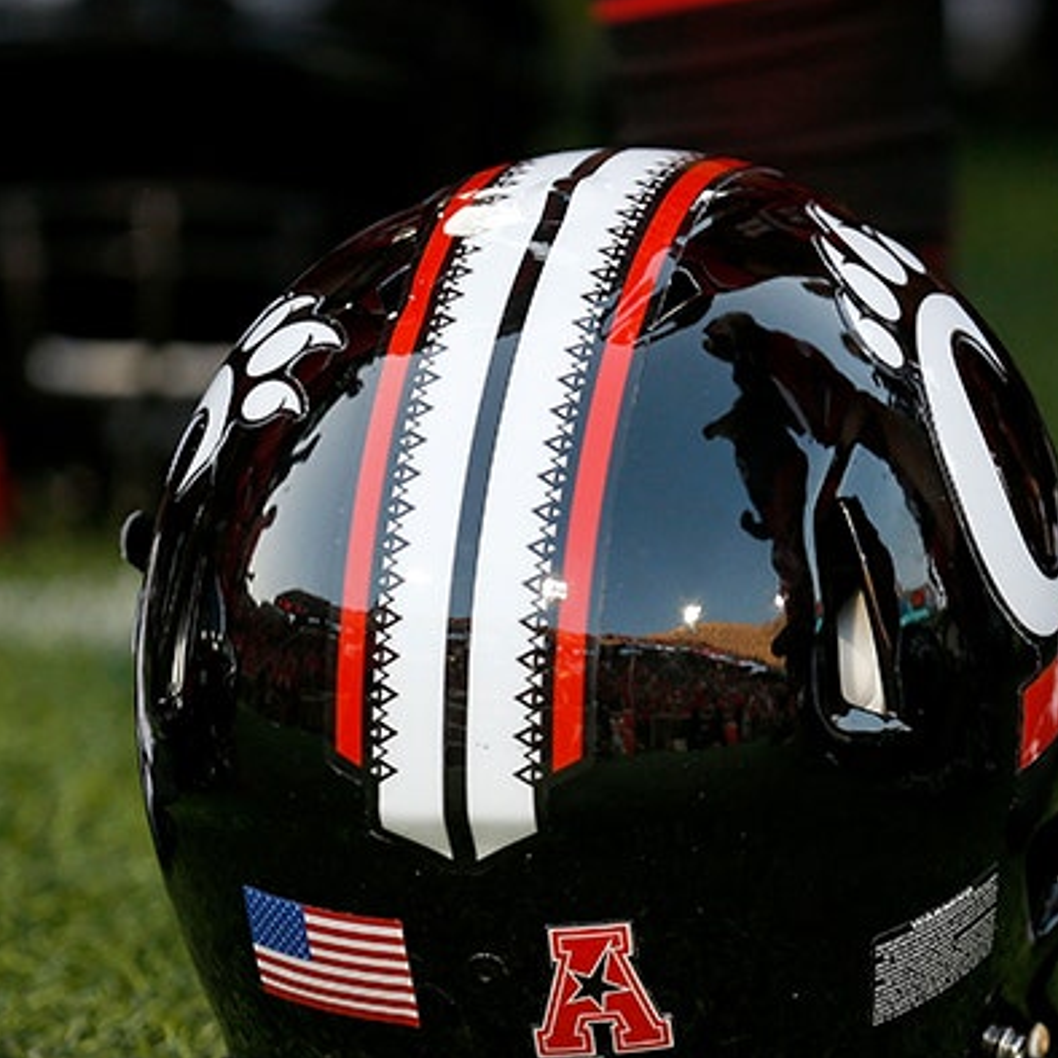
Operator: How far does the white c logo seen at (981, 471) lie from the point of view of this shot in centimetres? Round it. Just the number.
Robot: 107
